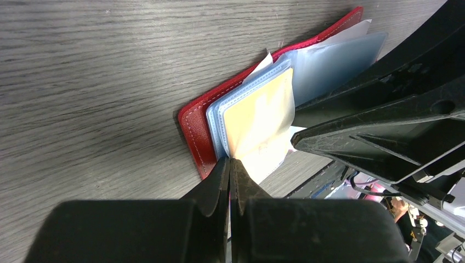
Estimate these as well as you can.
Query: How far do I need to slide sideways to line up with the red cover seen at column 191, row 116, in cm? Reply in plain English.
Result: The side-to-side move that centers the gripper on the red cover seen at column 191, row 116 is 1.8 cm to the left.
